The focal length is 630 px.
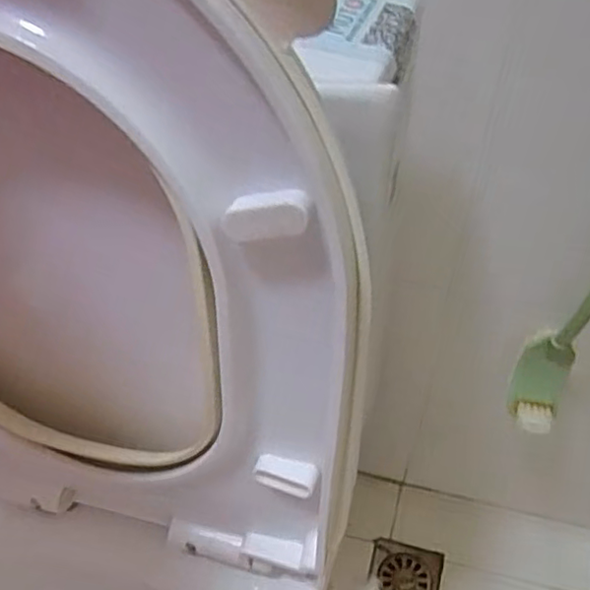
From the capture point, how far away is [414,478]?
931mm

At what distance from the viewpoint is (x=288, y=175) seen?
0.891 feet

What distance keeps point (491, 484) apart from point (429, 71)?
0.600 metres

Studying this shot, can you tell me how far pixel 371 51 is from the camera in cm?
32.8

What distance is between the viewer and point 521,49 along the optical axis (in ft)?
1.560

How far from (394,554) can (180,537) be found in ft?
1.618

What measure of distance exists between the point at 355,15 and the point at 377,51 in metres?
0.034

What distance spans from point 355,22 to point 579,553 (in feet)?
2.763

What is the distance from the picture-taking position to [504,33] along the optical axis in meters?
0.468

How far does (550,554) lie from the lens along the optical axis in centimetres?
88.4

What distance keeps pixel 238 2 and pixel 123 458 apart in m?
0.297

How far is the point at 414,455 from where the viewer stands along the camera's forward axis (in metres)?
0.895

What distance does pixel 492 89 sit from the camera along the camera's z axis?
0.515 meters

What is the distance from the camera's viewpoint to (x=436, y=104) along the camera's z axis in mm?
558

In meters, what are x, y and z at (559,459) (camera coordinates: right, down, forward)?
(0.344, 0.214, 0.783)

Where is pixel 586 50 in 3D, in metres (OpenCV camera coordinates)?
(0.203, -0.167, 0.452)

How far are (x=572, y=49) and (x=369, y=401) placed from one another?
544mm

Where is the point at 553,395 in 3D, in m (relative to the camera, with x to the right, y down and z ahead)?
(0.259, 0.102, 0.614)
